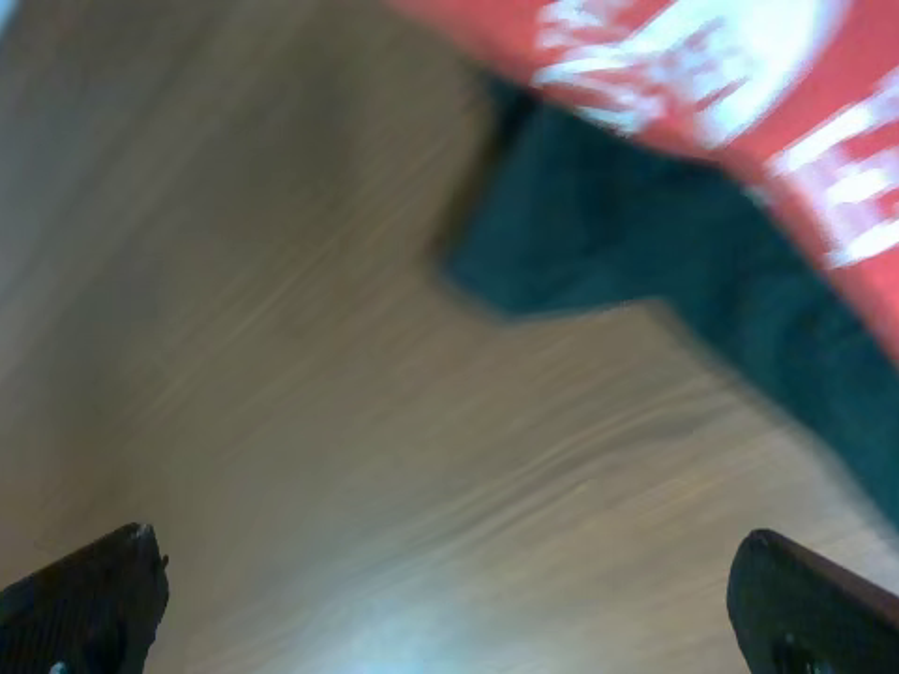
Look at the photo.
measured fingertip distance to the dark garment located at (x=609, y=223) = 0.207 meters
